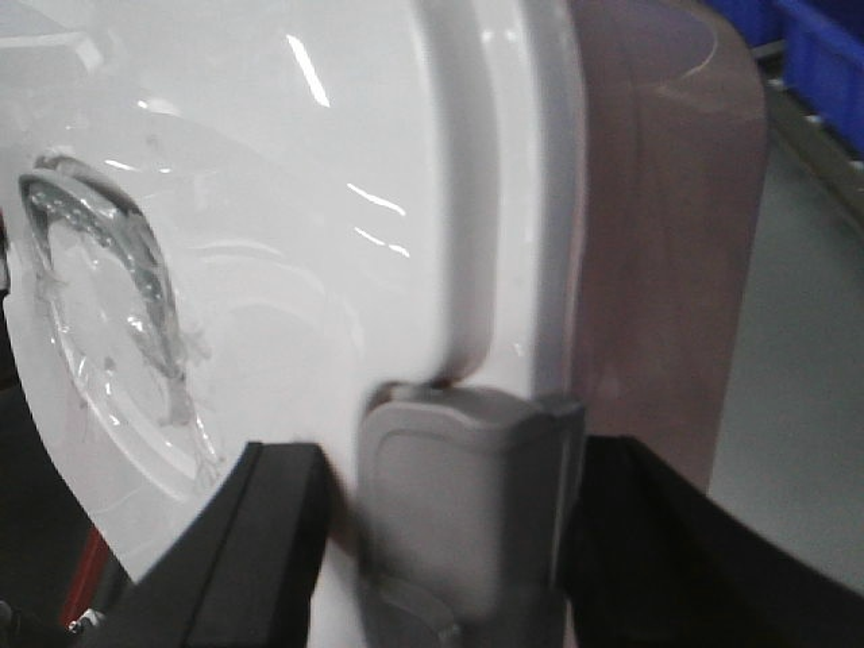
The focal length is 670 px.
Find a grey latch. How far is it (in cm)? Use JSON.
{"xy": [469, 471], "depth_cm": 8.4}
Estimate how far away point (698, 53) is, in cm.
11.4
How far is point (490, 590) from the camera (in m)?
0.092
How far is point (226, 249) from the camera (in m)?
0.122
